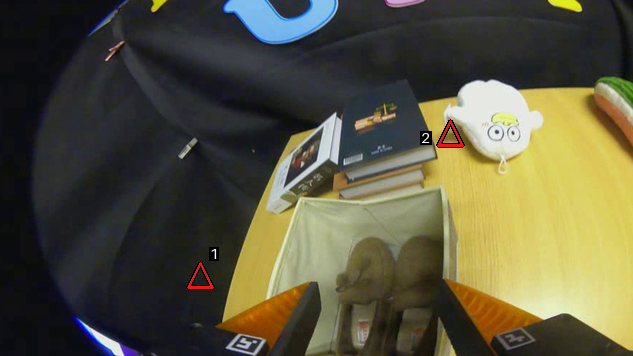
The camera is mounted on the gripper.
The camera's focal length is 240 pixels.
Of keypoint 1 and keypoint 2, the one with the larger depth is keypoint 1.
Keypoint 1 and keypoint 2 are 1069 millimetres apart.
